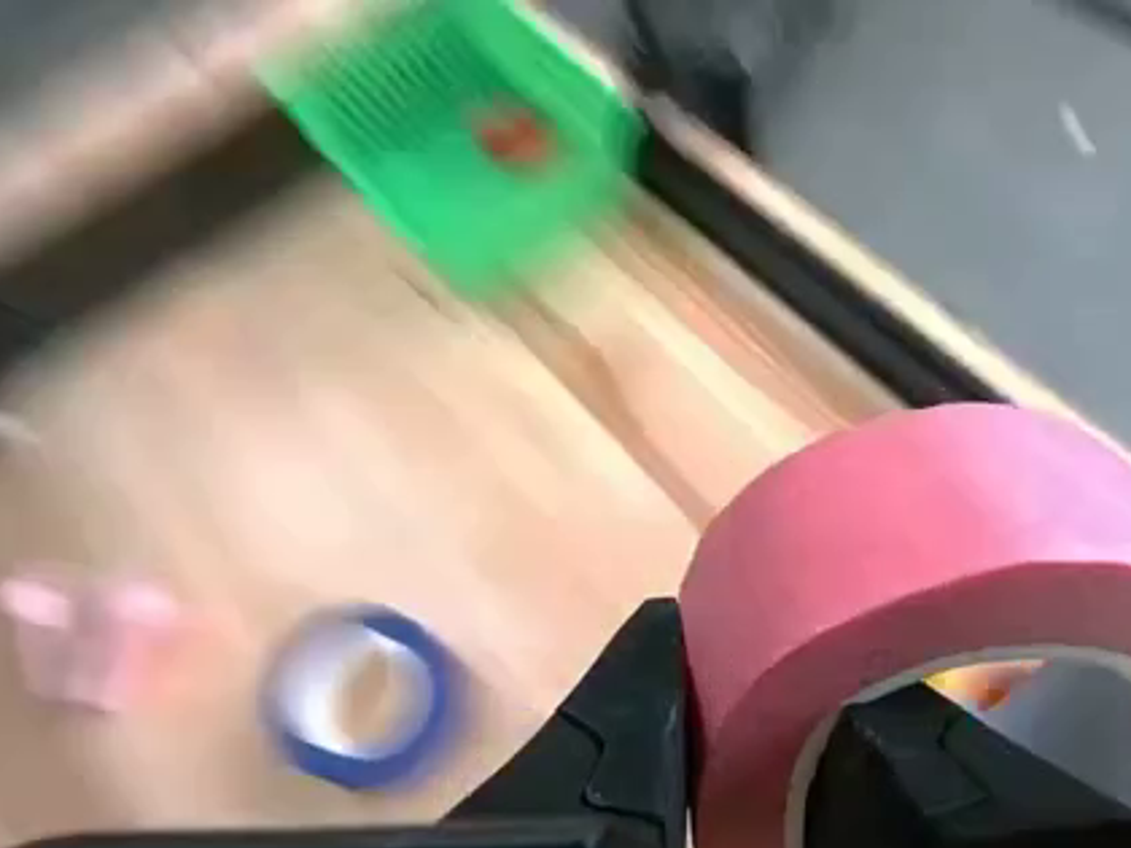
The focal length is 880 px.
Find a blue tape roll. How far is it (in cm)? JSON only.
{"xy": [348, 636], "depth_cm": 31.6}
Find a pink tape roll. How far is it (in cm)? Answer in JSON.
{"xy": [957, 539], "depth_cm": 7.1}
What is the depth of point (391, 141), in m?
0.46
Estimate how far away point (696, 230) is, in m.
0.41
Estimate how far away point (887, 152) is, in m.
1.51
